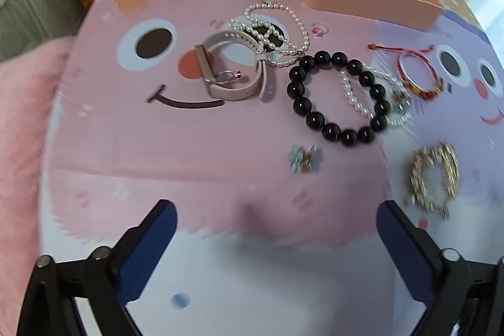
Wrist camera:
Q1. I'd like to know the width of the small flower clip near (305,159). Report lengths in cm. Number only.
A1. 1.9

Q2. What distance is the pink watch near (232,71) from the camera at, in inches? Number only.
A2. 8.1

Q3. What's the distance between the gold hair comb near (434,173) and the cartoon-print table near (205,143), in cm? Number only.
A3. 21.2

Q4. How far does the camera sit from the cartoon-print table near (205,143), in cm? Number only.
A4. 18.3

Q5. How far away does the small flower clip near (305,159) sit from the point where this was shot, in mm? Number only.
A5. 186

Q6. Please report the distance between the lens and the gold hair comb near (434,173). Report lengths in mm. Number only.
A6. 195

